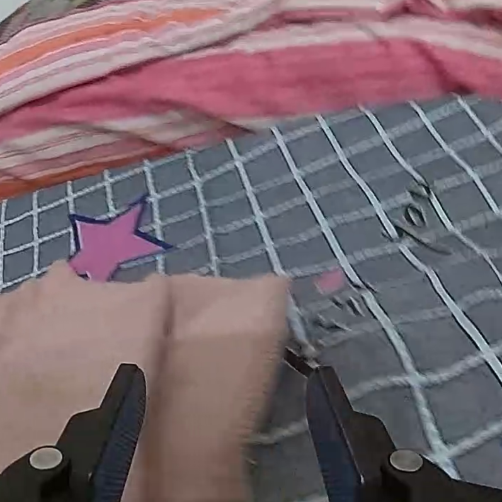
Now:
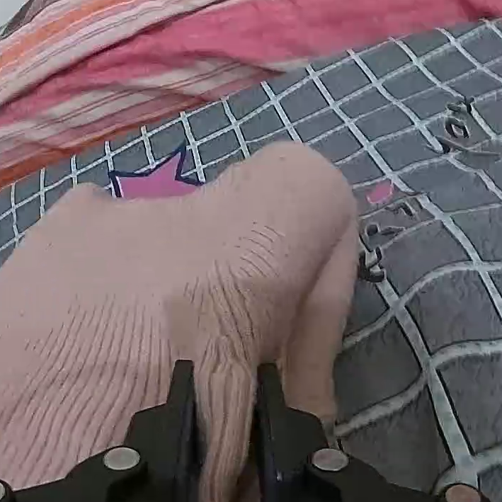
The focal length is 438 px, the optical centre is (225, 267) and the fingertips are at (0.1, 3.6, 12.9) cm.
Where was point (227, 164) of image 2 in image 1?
[184, 226]
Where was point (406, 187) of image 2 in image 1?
[355, 277]
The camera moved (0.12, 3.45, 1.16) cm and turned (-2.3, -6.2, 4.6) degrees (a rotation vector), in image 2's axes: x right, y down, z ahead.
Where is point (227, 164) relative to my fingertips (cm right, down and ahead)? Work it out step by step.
Same point in image 1: (184, 226)
Lens distortion: small
Corrected for the turn = (184, 226) rotated by (2.3, 6.2, -4.6) degrees = (228, 210)
Shift in y = 210 − 164 = 46 px
Pixels from centre = 210 − 267 = -57 px
Depth = (focal length × move down − pixels from centre × move ahead) ÷ shift = (438 × 3.45 − (-57) × 1.16) ÷ 46 = (1511.1 − (-66.12)) ÷ 46 = 1577.22 ÷ 46 = 34.3 cm
Right of the camera = (x − centre x) × depth ÷ focal length = (227 − 225) × 34.3 ÷ 438 = 0.2 cm
Down from the camera = (y − centre y) × depth ÷ focal length = (164 − 267) × 34.3 ÷ 438 = -8.1 cm
Offset = (right, down, depth) − fingertips = (0.2, -8.1, 34.3) − (0.1, 3.6, 12.9) = (0.1, -11.7, 21.4) cm
Between the fingers? no
